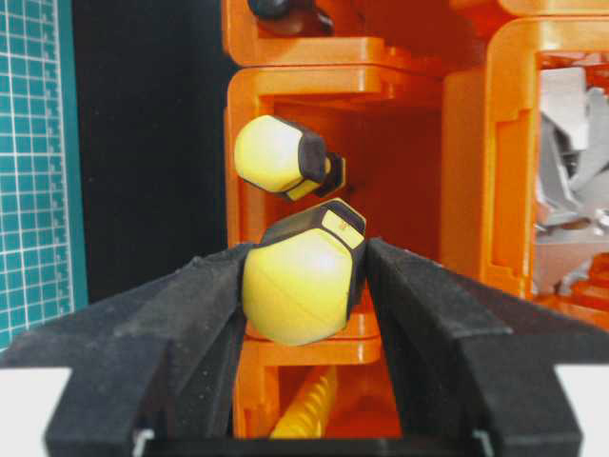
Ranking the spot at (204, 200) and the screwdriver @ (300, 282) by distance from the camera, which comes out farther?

spot at (204, 200)

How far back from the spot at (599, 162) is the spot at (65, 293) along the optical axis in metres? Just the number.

0.126

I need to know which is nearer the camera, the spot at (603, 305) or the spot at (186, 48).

spot at (603, 305)

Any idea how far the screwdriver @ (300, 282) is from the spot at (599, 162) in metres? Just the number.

0.144

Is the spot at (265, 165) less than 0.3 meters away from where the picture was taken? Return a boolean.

True

